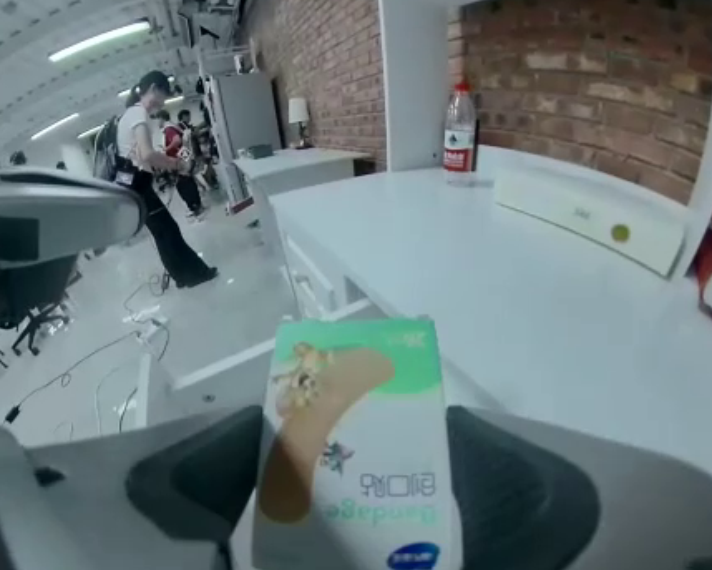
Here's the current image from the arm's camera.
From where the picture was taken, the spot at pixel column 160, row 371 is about 21.7 cm away.
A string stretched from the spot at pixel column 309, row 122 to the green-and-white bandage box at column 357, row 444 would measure 215.5 cm.
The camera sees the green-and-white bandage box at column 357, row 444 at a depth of 7.7 cm.
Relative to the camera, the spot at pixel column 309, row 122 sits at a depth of 173.2 cm.
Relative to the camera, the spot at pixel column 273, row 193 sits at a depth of 108.6 cm.
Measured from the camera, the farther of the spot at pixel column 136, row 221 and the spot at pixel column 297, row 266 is the spot at pixel column 297, row 266.
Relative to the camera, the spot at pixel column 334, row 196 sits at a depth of 52.9 cm.
